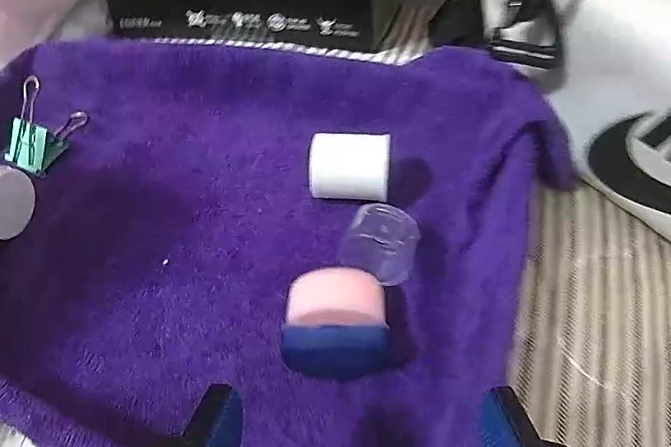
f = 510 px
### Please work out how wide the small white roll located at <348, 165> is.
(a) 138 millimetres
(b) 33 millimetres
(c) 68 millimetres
(b) 33 millimetres

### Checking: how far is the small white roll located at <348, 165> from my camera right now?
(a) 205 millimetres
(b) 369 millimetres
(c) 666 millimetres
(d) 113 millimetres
(a) 205 millimetres

